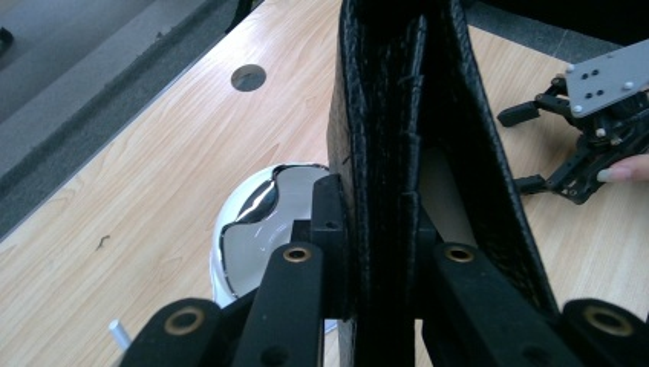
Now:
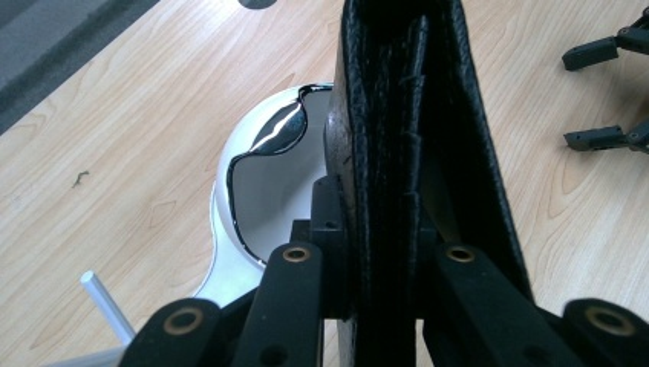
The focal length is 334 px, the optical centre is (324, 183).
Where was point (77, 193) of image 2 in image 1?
[100, 254]
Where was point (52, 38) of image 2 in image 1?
[73, 108]
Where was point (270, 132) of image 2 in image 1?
[251, 205]
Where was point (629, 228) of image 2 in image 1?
[567, 261]
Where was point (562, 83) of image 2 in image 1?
[503, 137]
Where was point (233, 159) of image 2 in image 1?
[224, 226]
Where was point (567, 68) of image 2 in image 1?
[503, 125]
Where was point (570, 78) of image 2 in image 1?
[509, 133]
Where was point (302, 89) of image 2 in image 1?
[275, 169]
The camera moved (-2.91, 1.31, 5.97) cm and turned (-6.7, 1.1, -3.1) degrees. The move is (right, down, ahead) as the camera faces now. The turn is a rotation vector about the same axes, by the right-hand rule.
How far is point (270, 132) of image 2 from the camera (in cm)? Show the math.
Match in image 1: (251, 205)
Lens distortion: small
Without the rotation = (251, 205) rotated by (6.7, -1.1, 3.1) degrees = (244, 162)
Shift in y = 162 − 132 = 30 px
Pixels from centre = 162 − 183 = -21 px
Depth = (focal length × move down − pixels from centre × move ahead) ÷ shift = (334 × 1.31 − (-21) × 5.97) ÷ 30 = (437.54 − (-125.37)) ÷ 30 = 562.91 ÷ 30 = 18.8 cm
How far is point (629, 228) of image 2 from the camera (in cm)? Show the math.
Match in image 1: (567, 261)
Lens distortion: small
Without the rotation = (567, 261) rotated by (6.7, -1.1, 3.1) degrees = (549, 232)
Shift in x = 549 − 629 = -80 px
Pixels from centre = 549 − 324 = 225 px
Depth = (focal length × move right − pixels from centre × move ahead) ÷ shift = (334 × (-2.91) − 225 × 5.97) ÷ (-80) = (-971.94 − 1343.25) ÷ (-80) = -2315.19 ÷ (-80) = 28.9 cm
